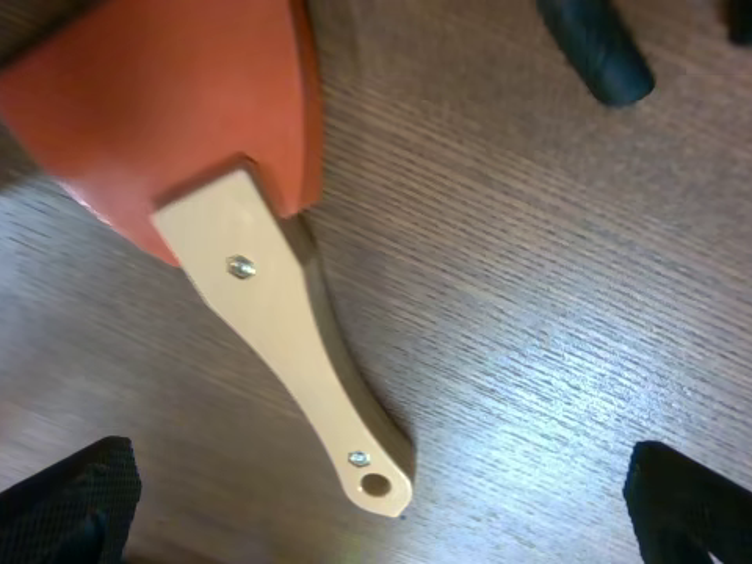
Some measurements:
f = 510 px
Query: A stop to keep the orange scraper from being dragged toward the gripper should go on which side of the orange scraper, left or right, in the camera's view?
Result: Right.
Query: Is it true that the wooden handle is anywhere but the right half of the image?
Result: Yes.
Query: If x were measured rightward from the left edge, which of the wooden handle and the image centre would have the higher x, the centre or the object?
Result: The centre.
